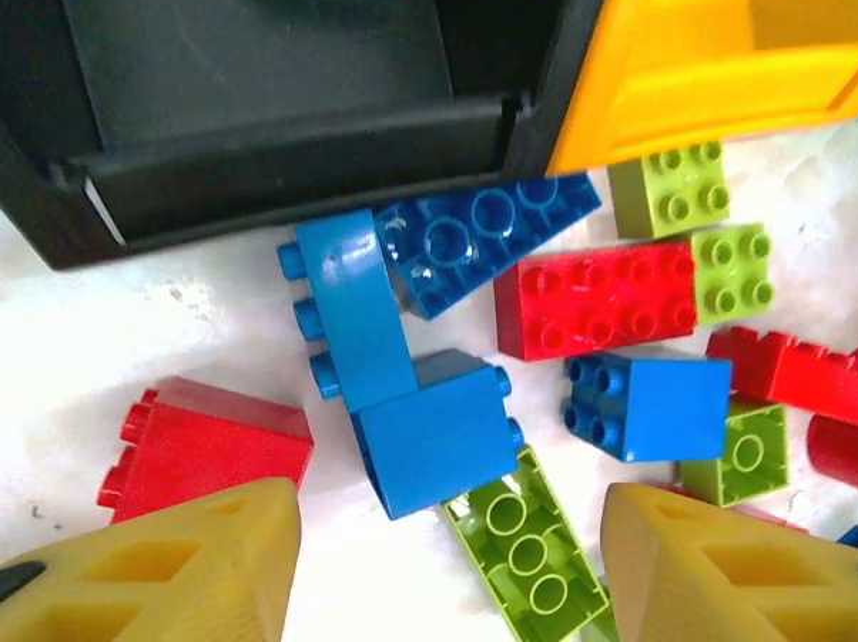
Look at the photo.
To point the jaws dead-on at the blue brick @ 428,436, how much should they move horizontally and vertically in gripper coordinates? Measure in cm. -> 0.6 to the left, 2.4 down
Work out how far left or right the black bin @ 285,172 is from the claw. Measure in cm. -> 3.7 to the left
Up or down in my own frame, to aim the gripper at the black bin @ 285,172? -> up
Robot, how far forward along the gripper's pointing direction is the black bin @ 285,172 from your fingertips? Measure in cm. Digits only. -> 5.4
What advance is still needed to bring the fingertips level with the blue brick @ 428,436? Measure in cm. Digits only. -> 4.8
